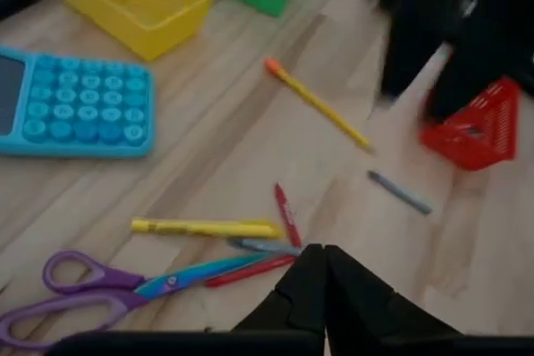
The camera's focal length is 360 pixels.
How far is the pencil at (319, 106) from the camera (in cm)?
45.5
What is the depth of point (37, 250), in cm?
28.7
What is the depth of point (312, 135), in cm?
42.9
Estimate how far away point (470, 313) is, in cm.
38.3
